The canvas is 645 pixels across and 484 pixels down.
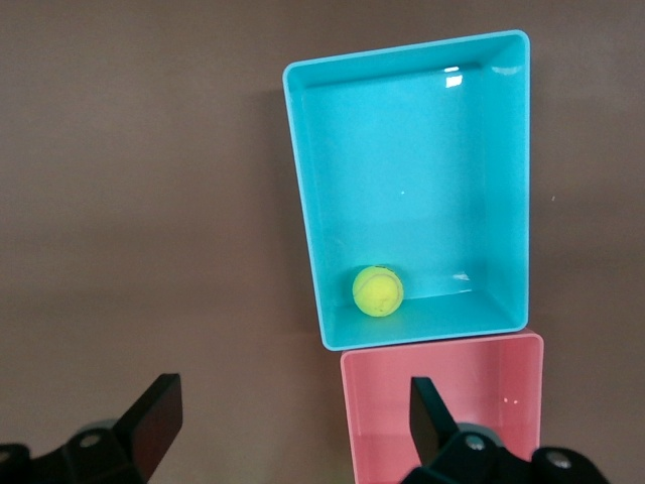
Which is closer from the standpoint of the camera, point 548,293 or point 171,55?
point 171,55

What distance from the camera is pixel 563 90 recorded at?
47.2 cm

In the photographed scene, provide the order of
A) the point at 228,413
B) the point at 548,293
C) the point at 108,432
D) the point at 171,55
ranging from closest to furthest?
the point at 108,432, the point at 171,55, the point at 548,293, the point at 228,413

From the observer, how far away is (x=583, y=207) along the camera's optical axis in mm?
508

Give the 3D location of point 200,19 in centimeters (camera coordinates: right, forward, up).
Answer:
(-15.0, 46.4, 26.9)

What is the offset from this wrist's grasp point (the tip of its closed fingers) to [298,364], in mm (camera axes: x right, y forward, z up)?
(-28, 419, -121)

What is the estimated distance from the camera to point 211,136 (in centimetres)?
49.9

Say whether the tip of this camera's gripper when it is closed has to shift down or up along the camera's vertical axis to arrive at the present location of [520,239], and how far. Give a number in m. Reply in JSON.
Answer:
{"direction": "up", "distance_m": 0.064}

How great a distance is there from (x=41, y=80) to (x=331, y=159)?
37.8 cm

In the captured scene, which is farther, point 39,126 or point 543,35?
point 39,126

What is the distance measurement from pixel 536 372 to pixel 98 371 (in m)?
0.62

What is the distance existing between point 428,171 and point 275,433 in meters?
0.46

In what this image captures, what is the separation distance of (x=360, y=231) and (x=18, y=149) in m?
0.47

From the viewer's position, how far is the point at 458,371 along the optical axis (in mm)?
579

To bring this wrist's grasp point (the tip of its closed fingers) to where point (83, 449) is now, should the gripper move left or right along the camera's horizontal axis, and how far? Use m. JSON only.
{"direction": "left", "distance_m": 0.053}

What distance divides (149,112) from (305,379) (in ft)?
1.42

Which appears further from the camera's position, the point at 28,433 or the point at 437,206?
the point at 28,433

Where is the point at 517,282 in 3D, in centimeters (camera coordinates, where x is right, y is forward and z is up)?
(22.3, 45.0, -4.6)

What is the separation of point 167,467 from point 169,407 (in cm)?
62.6

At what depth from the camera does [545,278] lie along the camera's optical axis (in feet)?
1.76

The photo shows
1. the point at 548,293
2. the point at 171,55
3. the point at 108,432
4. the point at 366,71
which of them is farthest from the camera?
the point at 548,293

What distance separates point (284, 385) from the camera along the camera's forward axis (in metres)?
0.59

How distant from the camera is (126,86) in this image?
486 millimetres

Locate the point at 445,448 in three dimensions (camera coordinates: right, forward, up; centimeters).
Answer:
(3.3, 10.4, -5.5)

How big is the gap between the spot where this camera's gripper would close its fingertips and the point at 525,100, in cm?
36.7

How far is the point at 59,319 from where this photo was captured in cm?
57.5

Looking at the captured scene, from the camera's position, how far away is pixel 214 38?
469mm
